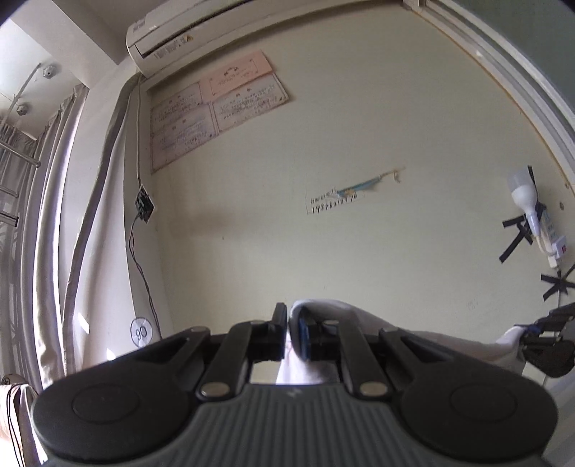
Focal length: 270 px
> Let me know the depth of the white wall-mounted air conditioner. In centimeters, please. Just the number.
85.1
> Depth estimate for point [326, 28], please. In centimeters, please. Just the number.
86.7
> need distance point [298, 272] to point [178, 202]
In centimeters, please. Just the number.
44.3
> The cream painted wall @ [323, 143] is how far from the camera (centimeters)? Just the number.
72.2
